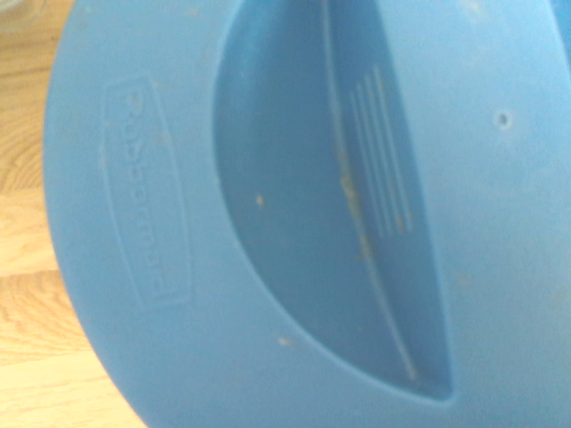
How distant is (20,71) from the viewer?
332 millimetres

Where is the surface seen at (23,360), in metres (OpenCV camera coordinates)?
(-0.149, 0.086, 0.309)

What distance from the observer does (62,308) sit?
0.316 m

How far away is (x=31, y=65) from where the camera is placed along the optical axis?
1.094ft

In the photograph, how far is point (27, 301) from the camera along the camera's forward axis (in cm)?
31.4

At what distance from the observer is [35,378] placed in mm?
308

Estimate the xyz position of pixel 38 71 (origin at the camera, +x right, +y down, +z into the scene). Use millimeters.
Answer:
(-151, -84, 334)

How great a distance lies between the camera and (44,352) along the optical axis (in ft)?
1.019

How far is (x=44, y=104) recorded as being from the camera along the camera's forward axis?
0.331 metres

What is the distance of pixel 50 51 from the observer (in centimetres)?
33.6

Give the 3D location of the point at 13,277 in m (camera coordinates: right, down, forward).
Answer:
(-0.157, 0.040, 0.315)

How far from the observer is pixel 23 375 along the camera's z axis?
30.7 cm
